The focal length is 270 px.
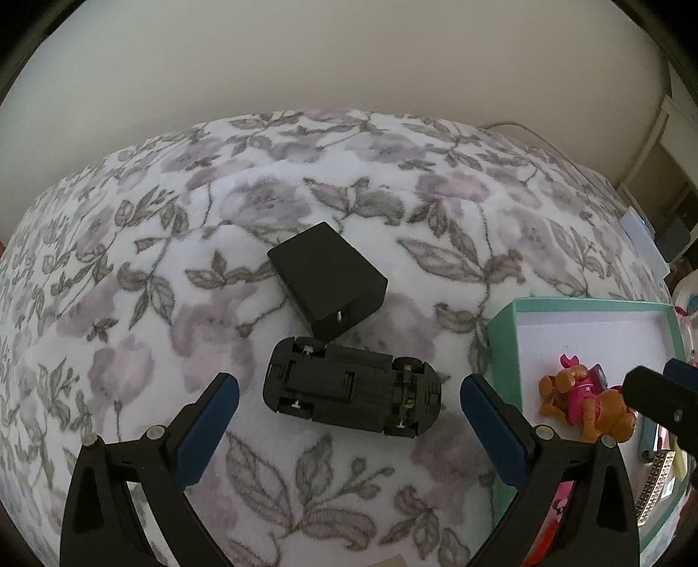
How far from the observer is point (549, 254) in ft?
0.577

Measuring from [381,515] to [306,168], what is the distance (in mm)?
247

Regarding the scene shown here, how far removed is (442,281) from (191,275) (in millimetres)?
163

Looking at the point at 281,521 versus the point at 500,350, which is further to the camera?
the point at 500,350

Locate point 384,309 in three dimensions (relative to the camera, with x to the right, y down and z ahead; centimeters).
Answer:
(2.1, 0.6, 14.9)

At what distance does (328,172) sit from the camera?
0.669 feet

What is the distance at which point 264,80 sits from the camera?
0.837ft

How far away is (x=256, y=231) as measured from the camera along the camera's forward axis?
0.554 ft

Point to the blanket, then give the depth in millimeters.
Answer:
[175,271], 157 millimeters

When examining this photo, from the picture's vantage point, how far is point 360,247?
16.9cm

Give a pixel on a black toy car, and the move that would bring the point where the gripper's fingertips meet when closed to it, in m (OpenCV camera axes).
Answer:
[351, 393], offset (0.002, 0.003, -0.027)

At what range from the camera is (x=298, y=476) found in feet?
0.348

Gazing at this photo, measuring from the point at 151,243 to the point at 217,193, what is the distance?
0.227 ft

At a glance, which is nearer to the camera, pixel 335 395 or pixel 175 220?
pixel 335 395

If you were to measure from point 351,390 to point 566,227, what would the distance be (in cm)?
26.2

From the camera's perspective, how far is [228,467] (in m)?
0.105

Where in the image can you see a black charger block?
[327, 279]

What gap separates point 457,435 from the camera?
0.117 metres

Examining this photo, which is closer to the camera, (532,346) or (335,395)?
(335,395)

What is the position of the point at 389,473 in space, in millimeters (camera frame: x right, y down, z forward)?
(20, 84, 109)
